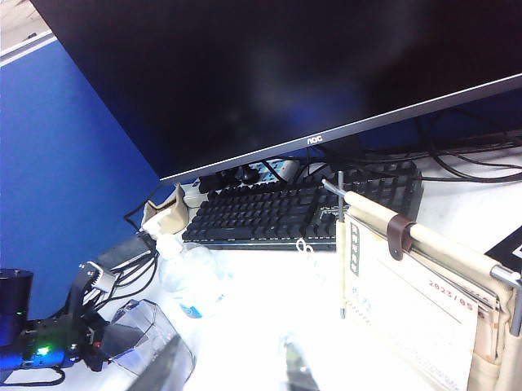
How far would my fingertips travel in a straight line to get to the monitor at pixel (269, 74)?
[A] 44.1 cm
[B] 124.6 cm
[C] 74.1 cm
=> [A]
